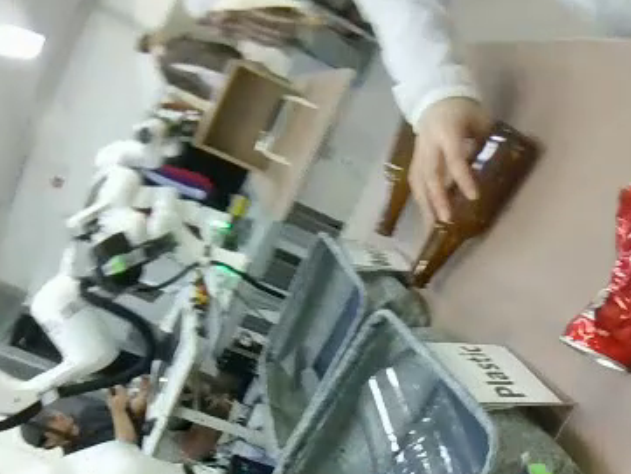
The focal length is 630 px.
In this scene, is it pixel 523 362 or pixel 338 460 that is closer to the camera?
pixel 523 362

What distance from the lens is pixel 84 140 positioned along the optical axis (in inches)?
196.35

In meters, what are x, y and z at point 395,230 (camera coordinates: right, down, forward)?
(0.110, -0.011, 0.869)

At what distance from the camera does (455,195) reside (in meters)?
0.671

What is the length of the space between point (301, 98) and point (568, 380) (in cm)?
225.1

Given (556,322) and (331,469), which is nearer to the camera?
(556,322)

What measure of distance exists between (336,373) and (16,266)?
17.549 feet

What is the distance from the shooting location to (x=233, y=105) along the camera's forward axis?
101.24 inches

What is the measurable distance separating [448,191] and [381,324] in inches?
6.78

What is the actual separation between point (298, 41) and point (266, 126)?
2005mm

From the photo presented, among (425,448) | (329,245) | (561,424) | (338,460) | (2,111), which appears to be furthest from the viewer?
(2,111)

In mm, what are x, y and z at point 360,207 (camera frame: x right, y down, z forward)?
(75, -50, 1057)

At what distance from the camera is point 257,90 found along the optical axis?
8.420 feet

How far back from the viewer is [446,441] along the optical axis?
0.519 metres

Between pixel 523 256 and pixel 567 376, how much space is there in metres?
0.151

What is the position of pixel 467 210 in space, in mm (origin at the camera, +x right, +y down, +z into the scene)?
(159, -29, 652)

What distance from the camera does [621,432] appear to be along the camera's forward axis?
14.37 inches

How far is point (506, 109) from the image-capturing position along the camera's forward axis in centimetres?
72.1

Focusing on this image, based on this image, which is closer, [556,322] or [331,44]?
[556,322]

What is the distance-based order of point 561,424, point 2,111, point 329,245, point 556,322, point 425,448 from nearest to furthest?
point 561,424 → point 556,322 → point 425,448 → point 329,245 → point 2,111

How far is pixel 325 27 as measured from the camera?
4.366 m

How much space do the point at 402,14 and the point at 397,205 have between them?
25.5cm

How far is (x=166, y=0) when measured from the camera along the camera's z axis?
4.693m
